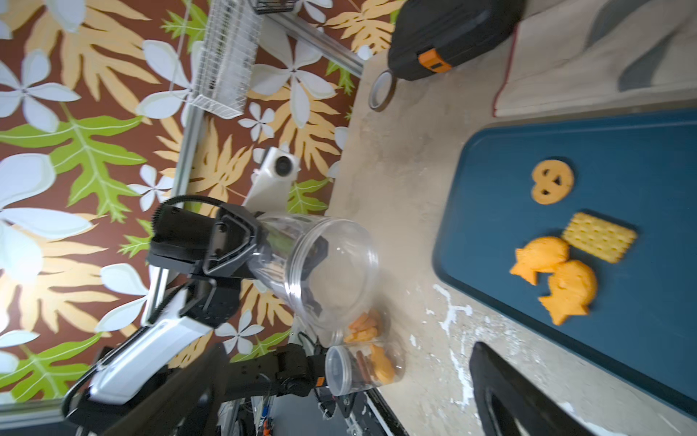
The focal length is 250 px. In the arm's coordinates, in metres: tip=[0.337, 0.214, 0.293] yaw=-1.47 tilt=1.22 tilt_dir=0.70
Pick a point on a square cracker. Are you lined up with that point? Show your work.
Square cracker: pixel (599, 237)
Where the gripper would land, going straight down: (593, 346)
Gap right in the picture: about 0.035 m
Gap up in the picture: about 0.090 m
Picture right, in the arm's axes = (cos(yaw), sin(yaw)) = (cos(-1.47), sin(-1.47)) = (0.101, -0.995)
Picture up, in the arm's axes = (-sin(yaw), cos(yaw)) = (0.995, 0.101)
Move = gap right * picture right + gap up * picture up = 0.035 * (0.101, -0.995) + 0.090 * (0.995, 0.101) = (0.093, -0.026) m
New position = tip + move = (0.337, 0.214) + (0.093, -0.026) = (0.430, 0.188) m
Length of the move = sqrt(0.093^2 + (-0.026)^2) = 0.097 m
Lined up (within 0.02 m)? 0.097 >= 0.02, so no
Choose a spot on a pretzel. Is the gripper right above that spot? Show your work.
Pretzel: pixel (552, 180)
Where the gripper would land, going straight down: (593, 346)
Gap right in the picture: about 0.017 m, after correcting for the viewing angle (in raw pixels, the point is left of the landing spot)
Gap up in the picture: about 0.159 m
Picture right, in the arm's axes = (cos(yaw), sin(yaw)) = (cos(-1.47), sin(-1.47)) = (0.101, -0.995)
Picture up, in the arm's axes = (-sin(yaw), cos(yaw)) = (0.995, 0.101)
Move = gap right * picture right + gap up * picture up = 0.017 * (0.101, -0.995) + 0.159 * (0.995, 0.101) = (0.160, -0.001) m
New position = tip + move = (0.337, 0.214) + (0.160, -0.001) = (0.497, 0.213) m
Length of the move = sqrt(0.160^2 + (-0.001)^2) = 0.160 m
Lined up (within 0.02 m)? 0.160 >= 0.02, so no
